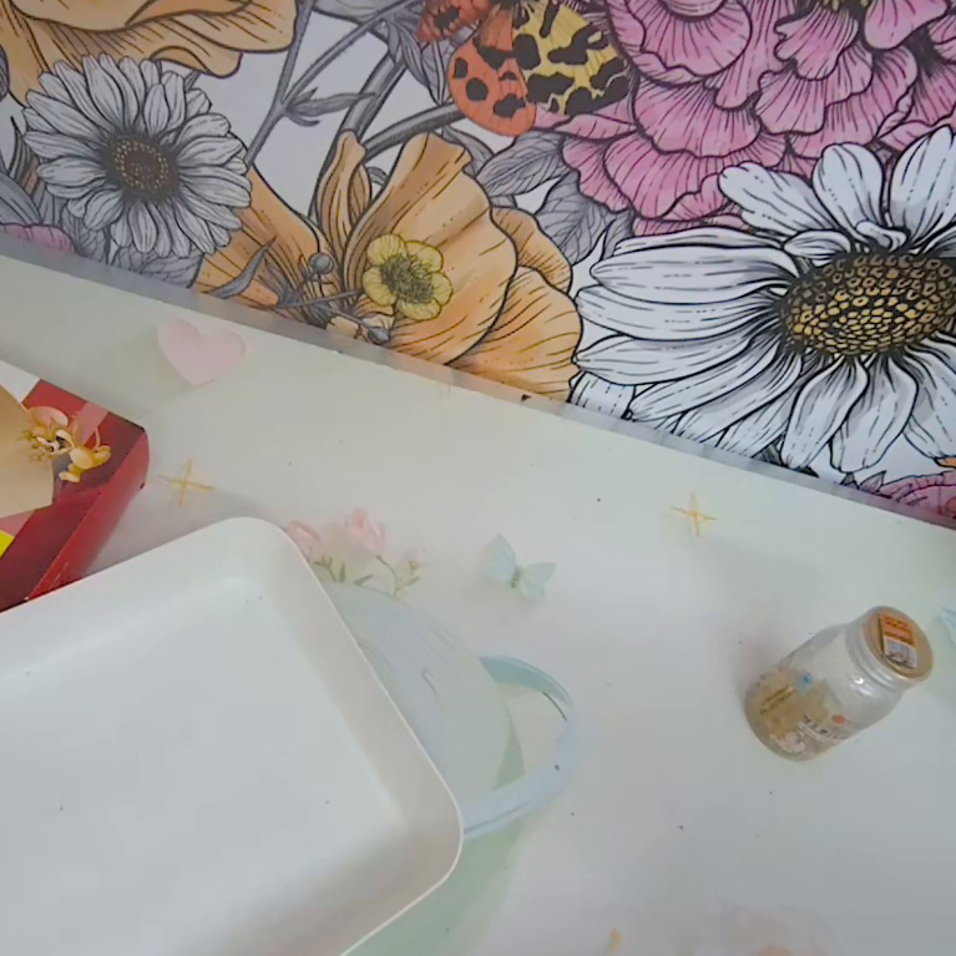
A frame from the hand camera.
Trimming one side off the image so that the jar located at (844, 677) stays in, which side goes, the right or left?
left
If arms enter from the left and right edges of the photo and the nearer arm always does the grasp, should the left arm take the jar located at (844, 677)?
no
